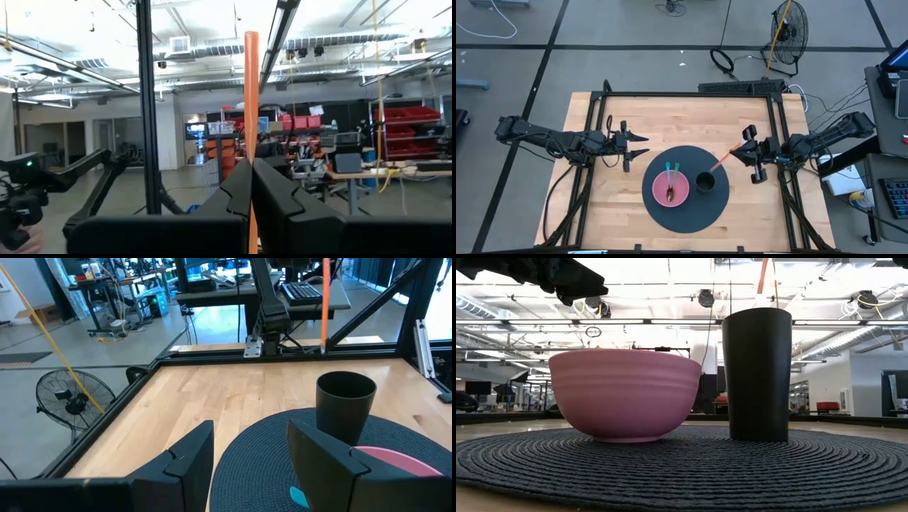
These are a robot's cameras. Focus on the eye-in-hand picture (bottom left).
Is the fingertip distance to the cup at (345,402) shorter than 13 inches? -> Yes
